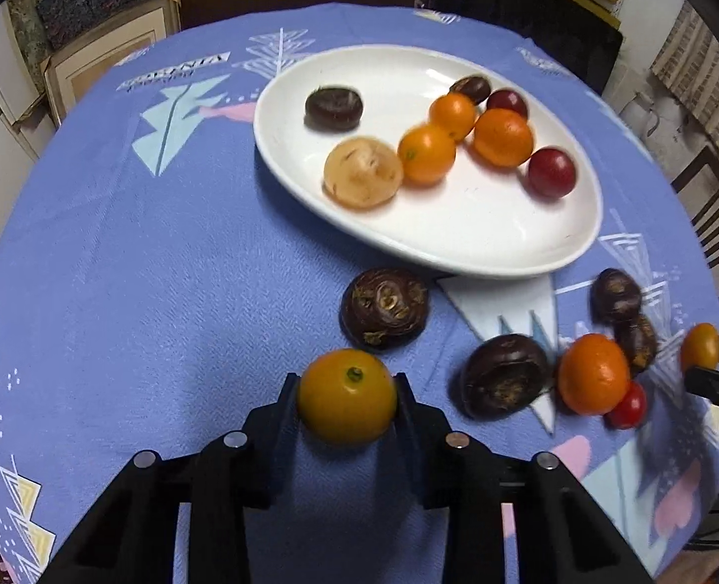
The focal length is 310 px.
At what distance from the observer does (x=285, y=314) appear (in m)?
0.148

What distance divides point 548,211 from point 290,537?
251 millimetres

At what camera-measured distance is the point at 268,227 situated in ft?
0.554

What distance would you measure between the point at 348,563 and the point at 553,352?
0.517ft

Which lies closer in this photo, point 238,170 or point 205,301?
point 205,301

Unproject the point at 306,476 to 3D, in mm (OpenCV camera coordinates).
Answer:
(-23, 82, 117)

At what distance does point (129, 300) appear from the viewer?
14.3 cm

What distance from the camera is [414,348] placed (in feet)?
0.484

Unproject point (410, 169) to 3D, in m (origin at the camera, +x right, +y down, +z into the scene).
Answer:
(0.029, -0.070, 0.162)

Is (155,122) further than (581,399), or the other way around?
(155,122)

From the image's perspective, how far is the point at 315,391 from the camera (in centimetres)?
9.5

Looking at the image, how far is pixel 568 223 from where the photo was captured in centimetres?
17.1

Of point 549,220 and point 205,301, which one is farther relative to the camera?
point 549,220

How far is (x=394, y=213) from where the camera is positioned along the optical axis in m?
0.169

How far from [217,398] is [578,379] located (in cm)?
17.9

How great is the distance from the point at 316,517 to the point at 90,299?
0.185 meters

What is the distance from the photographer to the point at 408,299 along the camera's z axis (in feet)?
0.443

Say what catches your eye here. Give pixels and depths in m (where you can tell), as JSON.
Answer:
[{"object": "white plate", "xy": [449, 259]}, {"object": "tablecloth", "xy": [125, 289], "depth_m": 0.146}, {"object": "loose dark brown fruit", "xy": [385, 308], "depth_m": 0.132}, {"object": "small yellow-orange fruit", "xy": [347, 397], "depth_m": 0.090}]
